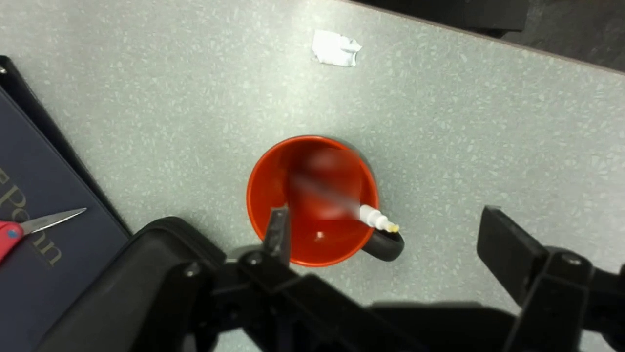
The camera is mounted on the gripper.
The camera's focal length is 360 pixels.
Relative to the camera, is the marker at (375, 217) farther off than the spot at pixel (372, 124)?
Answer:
Nope
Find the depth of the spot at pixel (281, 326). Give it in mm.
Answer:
The depth is 97 mm.
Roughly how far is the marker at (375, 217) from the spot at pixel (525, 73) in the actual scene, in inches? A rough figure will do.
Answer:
About 7 in apart.
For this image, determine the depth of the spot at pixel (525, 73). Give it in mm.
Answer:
That's 270 mm.
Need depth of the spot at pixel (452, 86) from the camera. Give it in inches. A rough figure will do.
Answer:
About 11 in.
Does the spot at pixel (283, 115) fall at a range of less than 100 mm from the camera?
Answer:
Nope
